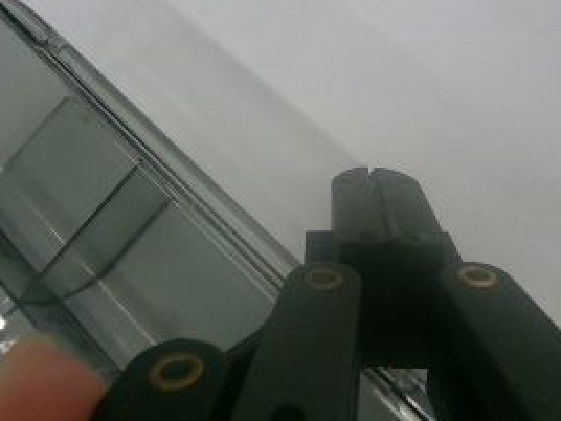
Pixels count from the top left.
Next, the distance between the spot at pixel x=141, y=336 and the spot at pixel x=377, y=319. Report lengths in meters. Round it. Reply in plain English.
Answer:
The real-world distance between the spot at pixel x=141, y=336 and the spot at pixel x=377, y=319 is approximately 0.10m.
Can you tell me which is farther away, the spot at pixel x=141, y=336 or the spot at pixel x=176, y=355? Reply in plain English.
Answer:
Comparing the spot at pixel x=176, y=355 and the spot at pixel x=141, y=336, the more distant object is the spot at pixel x=141, y=336.
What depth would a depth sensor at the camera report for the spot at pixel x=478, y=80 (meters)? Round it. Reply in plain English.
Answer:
The spot at pixel x=478, y=80 lies at roughly 0.14m from the camera.
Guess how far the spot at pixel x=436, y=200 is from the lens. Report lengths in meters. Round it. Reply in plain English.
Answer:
The distance from the camera to the spot at pixel x=436, y=200 is 0.14m.
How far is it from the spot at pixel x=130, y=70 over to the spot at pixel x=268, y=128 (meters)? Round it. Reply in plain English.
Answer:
The distance from the spot at pixel x=130, y=70 to the spot at pixel x=268, y=128 is 0.06m.
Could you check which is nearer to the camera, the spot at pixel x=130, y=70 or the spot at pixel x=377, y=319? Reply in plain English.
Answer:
Between the spot at pixel x=130, y=70 and the spot at pixel x=377, y=319, the lens is nearest to the spot at pixel x=377, y=319.
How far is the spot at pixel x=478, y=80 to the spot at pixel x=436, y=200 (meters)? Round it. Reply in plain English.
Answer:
Measured in 3D, the distance from the spot at pixel x=478, y=80 to the spot at pixel x=436, y=200 is 0.04m.
